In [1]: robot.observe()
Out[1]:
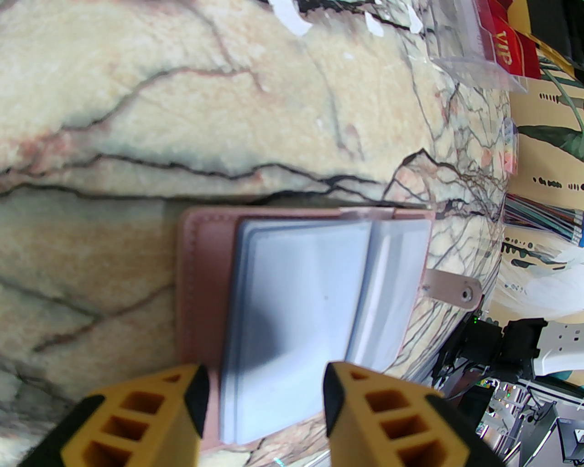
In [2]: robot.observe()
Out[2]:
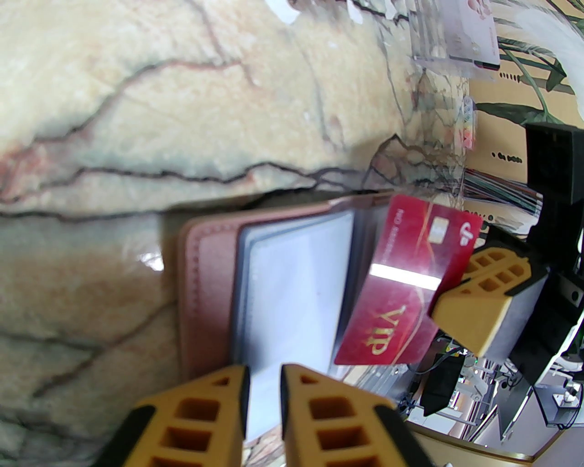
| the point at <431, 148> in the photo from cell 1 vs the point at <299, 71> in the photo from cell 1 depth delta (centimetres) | 7.0 |
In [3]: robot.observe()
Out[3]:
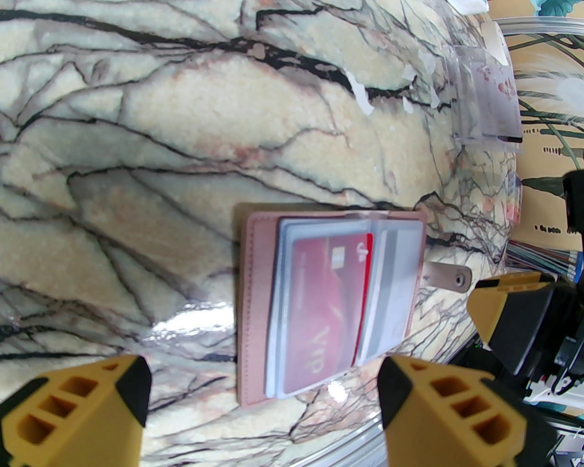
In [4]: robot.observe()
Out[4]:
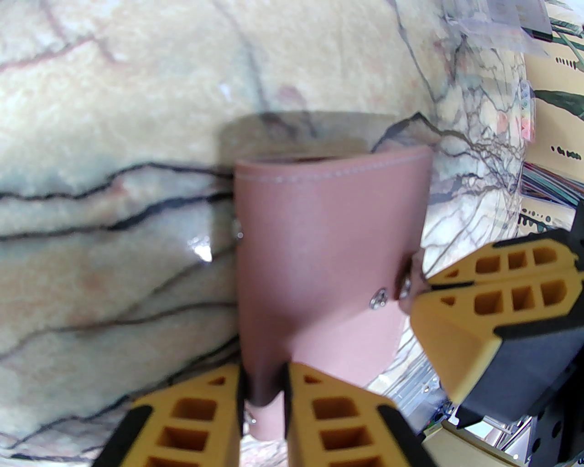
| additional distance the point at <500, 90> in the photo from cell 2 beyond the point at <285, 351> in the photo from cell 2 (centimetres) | 34.8 |
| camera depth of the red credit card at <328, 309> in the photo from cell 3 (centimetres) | 14.9 |
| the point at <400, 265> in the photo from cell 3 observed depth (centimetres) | 18.4 |
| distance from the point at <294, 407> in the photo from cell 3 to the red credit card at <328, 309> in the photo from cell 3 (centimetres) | 7.4 |
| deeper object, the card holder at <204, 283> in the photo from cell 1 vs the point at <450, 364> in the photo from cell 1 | point at <450, 364> in the photo from cell 1 |
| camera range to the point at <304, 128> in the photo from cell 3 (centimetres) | 14.2 |
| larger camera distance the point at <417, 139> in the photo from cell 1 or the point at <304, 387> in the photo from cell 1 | point at <417, 139> in the photo from cell 1 |
